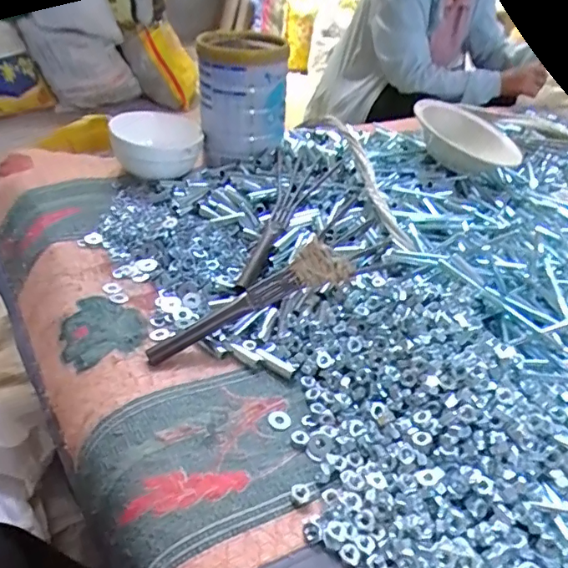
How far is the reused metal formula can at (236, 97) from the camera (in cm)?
77.1
